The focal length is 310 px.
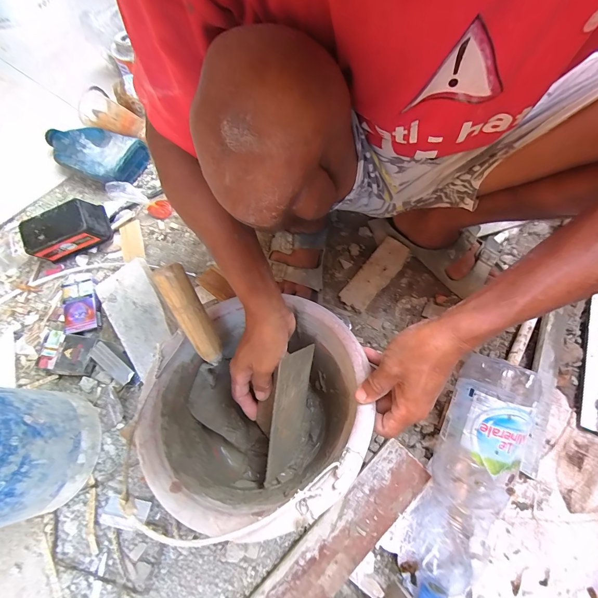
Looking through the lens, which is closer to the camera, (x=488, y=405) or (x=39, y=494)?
(x=488, y=405)

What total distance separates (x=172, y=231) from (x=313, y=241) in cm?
29.5

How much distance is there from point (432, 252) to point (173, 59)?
1.493 ft

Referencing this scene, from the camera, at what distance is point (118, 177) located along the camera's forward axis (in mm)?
638

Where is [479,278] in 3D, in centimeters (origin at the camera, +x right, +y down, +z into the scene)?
(31.2, -3.5, 53.4)

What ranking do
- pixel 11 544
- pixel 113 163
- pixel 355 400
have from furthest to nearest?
1. pixel 113 163
2. pixel 11 544
3. pixel 355 400

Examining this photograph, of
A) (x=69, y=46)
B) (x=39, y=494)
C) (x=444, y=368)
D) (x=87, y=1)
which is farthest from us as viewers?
(x=87, y=1)

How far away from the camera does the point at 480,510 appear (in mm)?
415

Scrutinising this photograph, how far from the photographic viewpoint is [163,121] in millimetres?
306

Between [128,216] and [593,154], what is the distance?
71.2 cm

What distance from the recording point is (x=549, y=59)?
0.207 m

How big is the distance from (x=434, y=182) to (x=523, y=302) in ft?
0.793

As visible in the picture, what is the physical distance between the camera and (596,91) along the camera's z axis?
0.298 meters

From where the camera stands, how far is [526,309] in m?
0.257

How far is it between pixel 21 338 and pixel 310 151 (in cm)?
65.6

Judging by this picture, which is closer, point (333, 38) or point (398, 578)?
point (333, 38)

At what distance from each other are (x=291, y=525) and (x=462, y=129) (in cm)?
37.6

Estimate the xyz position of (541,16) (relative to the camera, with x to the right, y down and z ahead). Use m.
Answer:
(0.144, -0.168, 0.184)

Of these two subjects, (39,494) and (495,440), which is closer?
(495,440)

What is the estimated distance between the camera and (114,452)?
1.583 feet

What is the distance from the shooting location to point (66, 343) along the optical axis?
0.537m

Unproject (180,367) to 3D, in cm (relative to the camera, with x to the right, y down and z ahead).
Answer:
(-14.6, 8.5, 38.1)

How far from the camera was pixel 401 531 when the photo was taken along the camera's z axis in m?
0.426
